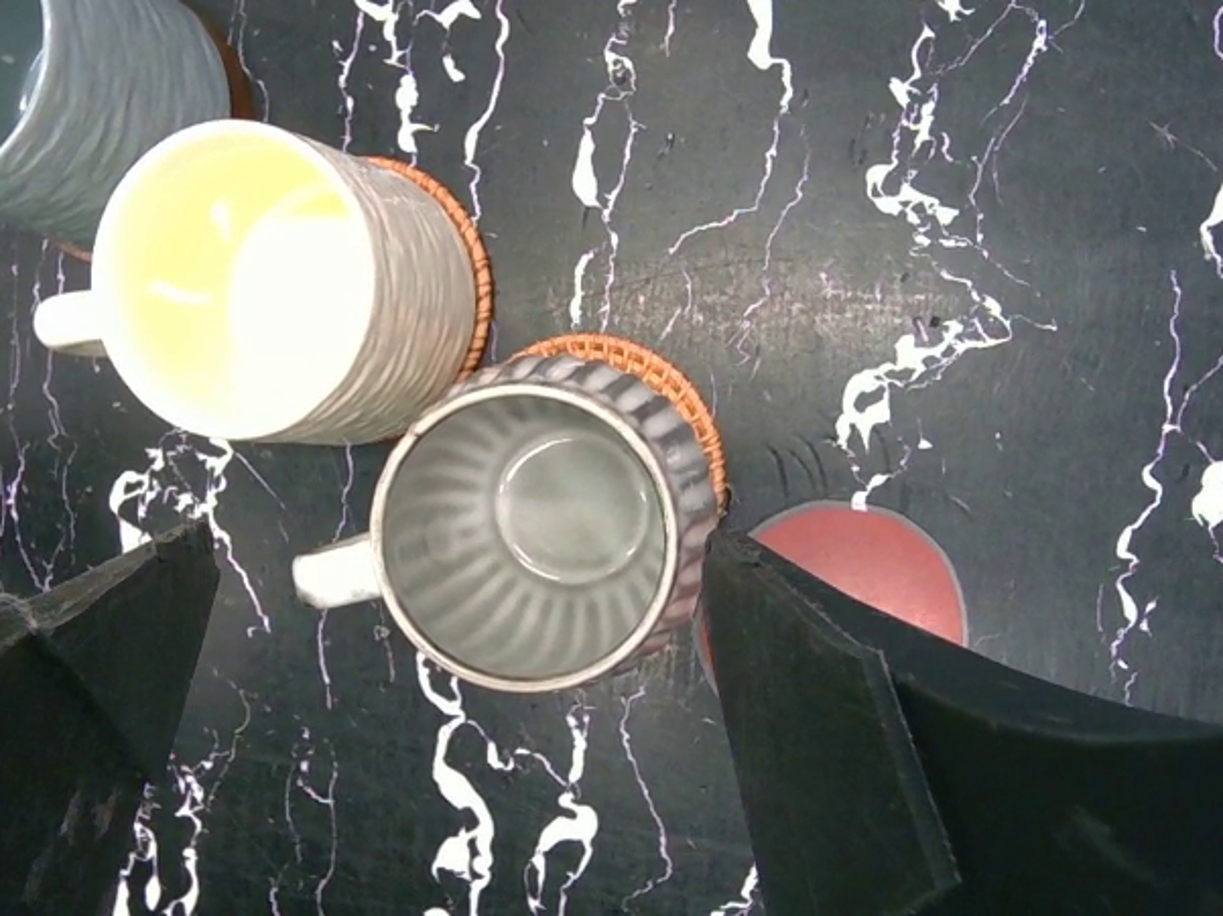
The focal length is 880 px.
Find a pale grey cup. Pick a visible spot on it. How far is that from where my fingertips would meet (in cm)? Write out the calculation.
Where the fingertips would meet: pixel (450, 548), depth: about 14.9 cm
Pale grey cup: pixel (529, 555), depth: about 31.2 cm
Ahead = object depth - fingertip depth = 31.2 - 14.9 = 16.3 cm
Right of the fingertips: about 1.9 cm
Down from the fingertips: about 2.2 cm
Straight-line distance = sqrt(ahead^2 + right^2 + down^2) = sqrt(16.3^2 + 1.9^2 + 2.2^2) = 16.6 cm
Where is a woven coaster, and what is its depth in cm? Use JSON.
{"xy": [462, 222], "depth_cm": 32.0}
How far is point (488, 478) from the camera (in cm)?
31.2
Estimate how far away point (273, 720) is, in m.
0.36
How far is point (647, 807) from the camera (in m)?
0.32
